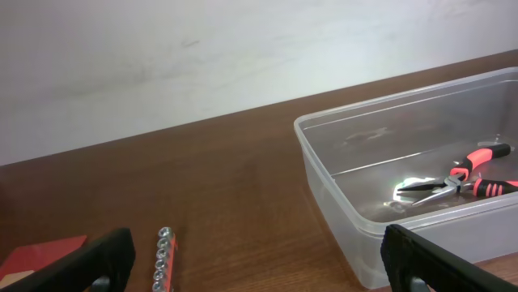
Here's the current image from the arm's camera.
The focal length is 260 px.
Q1. Which way must the camera pan, left or right, for the container at pixel (384, 143) to leave the frame without ever passing the middle? Return JSON.
A1. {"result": "left"}

Q2. A card covers exactly one half of the image, left or right. Which half must it be if the part of the container at pixel (384, 143) is hidden? Return JSON.
A2. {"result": "right"}

